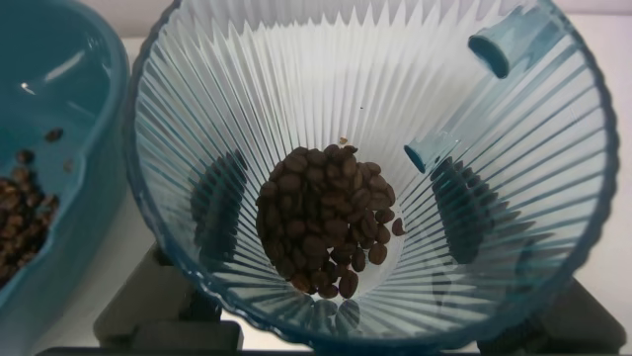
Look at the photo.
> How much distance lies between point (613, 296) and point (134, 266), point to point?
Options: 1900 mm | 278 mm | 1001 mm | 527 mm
278 mm
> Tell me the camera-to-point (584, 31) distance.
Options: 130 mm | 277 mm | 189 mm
277 mm
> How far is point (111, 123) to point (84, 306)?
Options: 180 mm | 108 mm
108 mm
